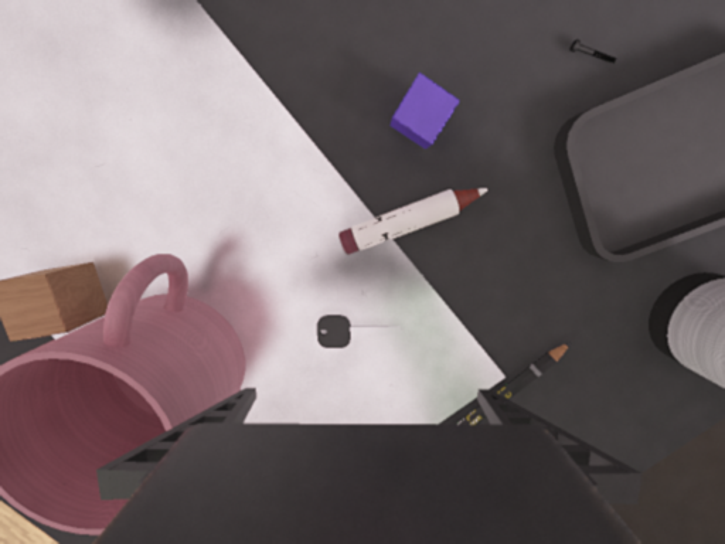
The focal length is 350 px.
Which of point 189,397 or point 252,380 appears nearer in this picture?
point 189,397

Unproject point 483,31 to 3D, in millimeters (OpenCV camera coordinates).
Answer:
(64, -126, 186)

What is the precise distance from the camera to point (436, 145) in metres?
0.199

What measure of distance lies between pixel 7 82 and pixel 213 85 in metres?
0.114

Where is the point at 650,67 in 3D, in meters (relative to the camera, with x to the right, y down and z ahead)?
(0.153, -0.109, 0.188)

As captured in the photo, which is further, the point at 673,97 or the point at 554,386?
the point at 554,386

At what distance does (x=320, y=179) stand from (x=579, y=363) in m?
0.199

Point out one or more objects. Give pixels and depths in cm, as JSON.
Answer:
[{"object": "bolt", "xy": [591, 51], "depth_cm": 18.3}, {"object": "pencil", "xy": [520, 381], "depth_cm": 22.2}, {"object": "block", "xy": [424, 111], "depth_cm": 17.3}, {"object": "mug", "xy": [99, 408], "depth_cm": 21.2}, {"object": "key", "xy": [344, 330], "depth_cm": 21.9}, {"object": "marker", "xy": [407, 220], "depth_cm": 19.2}]

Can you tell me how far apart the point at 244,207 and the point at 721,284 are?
26.8 centimetres

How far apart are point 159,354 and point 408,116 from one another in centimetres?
16.3

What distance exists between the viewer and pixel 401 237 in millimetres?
211

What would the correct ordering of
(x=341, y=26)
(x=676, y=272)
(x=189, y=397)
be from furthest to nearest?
1. (x=676, y=272)
2. (x=341, y=26)
3. (x=189, y=397)

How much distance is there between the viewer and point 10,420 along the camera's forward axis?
165 mm

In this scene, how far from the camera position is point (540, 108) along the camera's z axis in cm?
19.3

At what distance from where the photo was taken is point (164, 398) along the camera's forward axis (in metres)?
0.149

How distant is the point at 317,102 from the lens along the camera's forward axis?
196 mm

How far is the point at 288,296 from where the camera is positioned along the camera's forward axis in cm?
21.8

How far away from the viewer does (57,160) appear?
0.204 m
